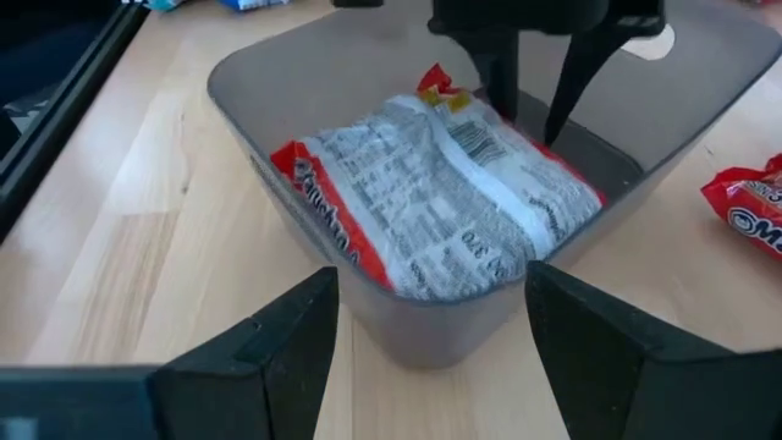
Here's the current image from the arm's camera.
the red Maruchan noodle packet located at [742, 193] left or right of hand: Right
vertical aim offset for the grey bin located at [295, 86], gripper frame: Up by 5 cm
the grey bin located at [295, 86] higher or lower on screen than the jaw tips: Higher
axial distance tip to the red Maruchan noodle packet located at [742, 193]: 8 cm
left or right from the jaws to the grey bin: Left
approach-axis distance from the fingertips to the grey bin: 11 cm
